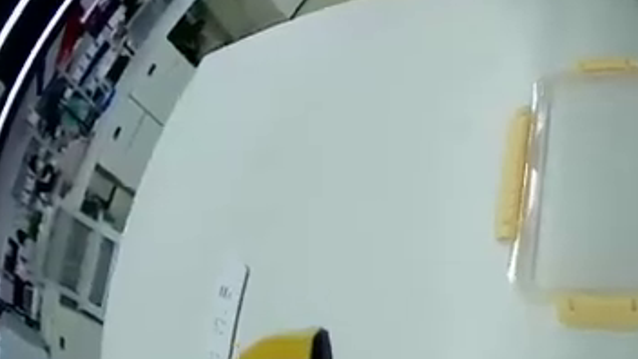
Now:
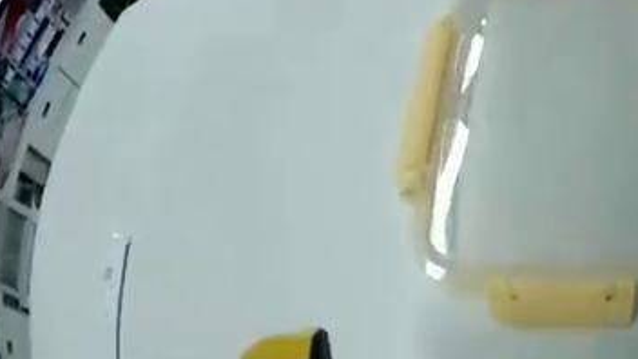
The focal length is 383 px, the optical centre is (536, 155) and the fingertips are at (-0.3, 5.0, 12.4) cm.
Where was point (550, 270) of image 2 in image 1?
[596, 290]
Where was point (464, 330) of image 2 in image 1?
[536, 332]
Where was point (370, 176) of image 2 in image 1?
[461, 222]
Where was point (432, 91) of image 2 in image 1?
[518, 166]
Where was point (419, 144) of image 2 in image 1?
[512, 205]
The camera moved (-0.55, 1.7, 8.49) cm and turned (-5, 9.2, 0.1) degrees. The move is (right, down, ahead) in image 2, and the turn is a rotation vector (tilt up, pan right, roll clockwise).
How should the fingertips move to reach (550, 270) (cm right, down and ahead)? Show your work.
Same point in image 1: (596, 290)
Lens distortion: too large to triangulate
Depth by eye ≈ 16.7 cm
Right of the camera ≈ 0.6 cm
Down from the camera ≈ 5.2 cm
From the fingertips = (right, down, depth) − fingertips = (0.6, 5.2, 16.7) − (-0.3, 5.0, 12.4) = (0.9, 0.2, 4.3) cm
Between the fingers? no
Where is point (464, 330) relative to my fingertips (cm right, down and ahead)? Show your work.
Same point in image 1: (536, 332)
Lens distortion: significant, but it mostly cancels in the depth
Without the rotation = (536, 332) rotated by (5, -9.2, -0.1) degrees = (475, 295)
Shift in y = 295 − 330 = -35 px
Pixels from centre = 295 − 155 = 140 px
Depth = (focal length × move down − pixels from centre × move ahead) ÷ shift = (383 × 1.7 − 140 × 8.49) ÷ (-35) = (651.1 − 1188.6) ÷ (-35) = -537.5 ÷ (-35) = 15.4 cm
Right of the camera ≈ -3.2 cm
Down from the camera ≈ 7.7 cm
From the fingertips = (right, down, depth) − fingertips = (-3.2, 7.7, 15.4) − (-0.3, 5.0, 12.4) = (-2.9, 2.7, 3.0) cm
Between the fingers? no
